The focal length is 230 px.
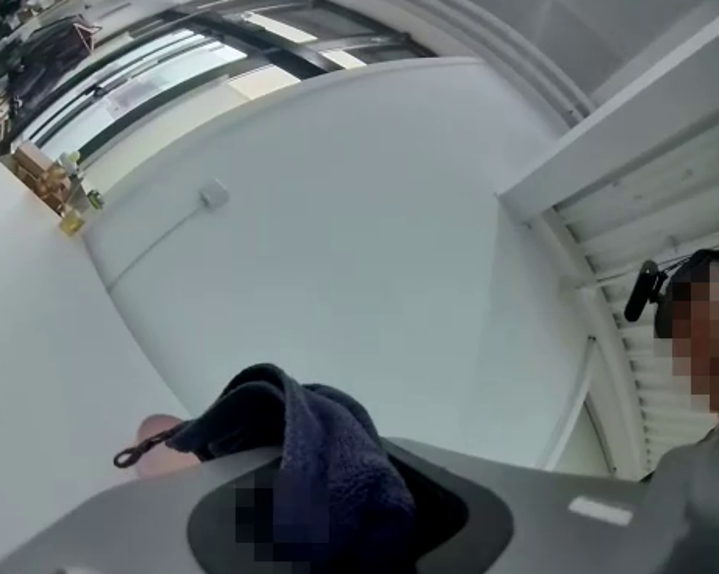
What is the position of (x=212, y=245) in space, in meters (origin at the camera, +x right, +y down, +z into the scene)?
(-0.502, -0.156, 0.736)

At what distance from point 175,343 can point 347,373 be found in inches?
22.39

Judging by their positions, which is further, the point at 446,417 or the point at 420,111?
the point at 420,111

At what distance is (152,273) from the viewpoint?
2.119ft

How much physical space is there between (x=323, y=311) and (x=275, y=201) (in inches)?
17.81

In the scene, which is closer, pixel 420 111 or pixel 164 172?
pixel 164 172

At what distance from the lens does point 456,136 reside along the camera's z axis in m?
1.266

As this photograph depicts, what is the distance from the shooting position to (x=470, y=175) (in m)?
1.180

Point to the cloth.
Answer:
[331, 476]

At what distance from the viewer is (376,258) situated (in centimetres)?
88.0

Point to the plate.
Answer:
(167, 464)

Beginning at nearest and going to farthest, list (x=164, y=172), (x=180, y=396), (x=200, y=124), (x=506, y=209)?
(x=180, y=396), (x=164, y=172), (x=200, y=124), (x=506, y=209)

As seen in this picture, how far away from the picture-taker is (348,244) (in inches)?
34.14

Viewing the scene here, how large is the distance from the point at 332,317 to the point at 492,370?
70.5cm

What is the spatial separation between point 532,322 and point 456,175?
82.9cm

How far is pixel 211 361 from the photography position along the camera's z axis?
2.059 feet

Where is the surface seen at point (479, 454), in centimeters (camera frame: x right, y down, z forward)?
(51.2, 67.4, 76.7)

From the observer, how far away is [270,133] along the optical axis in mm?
936

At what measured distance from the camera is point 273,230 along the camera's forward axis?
0.810 metres
